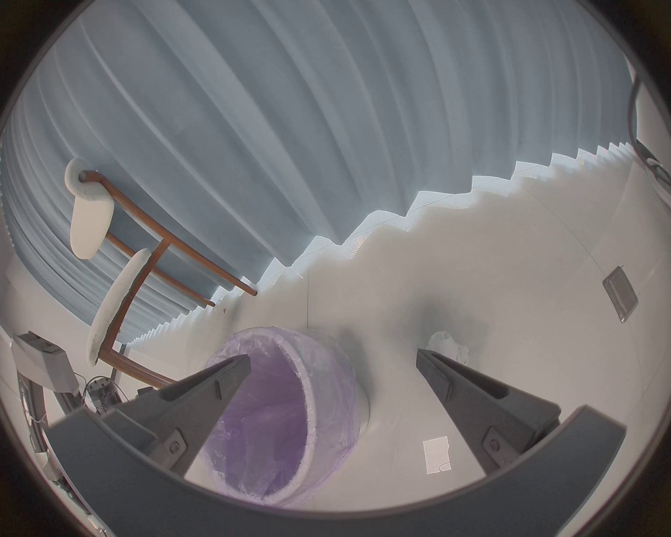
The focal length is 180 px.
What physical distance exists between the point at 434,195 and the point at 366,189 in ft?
0.824

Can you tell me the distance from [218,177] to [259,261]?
355mm

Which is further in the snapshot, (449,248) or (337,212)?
(337,212)

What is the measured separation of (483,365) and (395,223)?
0.471 meters

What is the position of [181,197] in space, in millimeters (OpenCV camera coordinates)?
(-455, -211, 413)

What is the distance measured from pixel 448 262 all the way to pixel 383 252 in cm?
18.7

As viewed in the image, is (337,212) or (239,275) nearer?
(337,212)

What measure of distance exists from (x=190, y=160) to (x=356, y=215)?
497mm

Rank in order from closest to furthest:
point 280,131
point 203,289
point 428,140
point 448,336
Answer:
point 448,336
point 280,131
point 428,140
point 203,289

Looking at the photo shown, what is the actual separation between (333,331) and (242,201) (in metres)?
0.432

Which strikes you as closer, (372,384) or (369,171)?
(372,384)

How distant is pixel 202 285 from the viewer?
767mm

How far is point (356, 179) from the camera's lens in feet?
1.661

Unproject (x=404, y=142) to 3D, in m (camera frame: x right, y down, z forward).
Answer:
(0.184, -0.333, 0.400)

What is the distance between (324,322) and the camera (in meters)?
0.486

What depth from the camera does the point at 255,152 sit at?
0.413 meters

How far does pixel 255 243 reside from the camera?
2.117 feet

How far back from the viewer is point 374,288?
47.3 centimetres

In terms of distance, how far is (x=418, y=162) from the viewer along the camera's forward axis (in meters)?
0.464

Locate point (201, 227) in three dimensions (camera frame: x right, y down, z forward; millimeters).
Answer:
(-426, -133, 491)

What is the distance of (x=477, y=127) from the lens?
0.330 metres

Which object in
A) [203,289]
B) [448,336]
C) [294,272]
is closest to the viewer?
[448,336]

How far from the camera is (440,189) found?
50.0cm
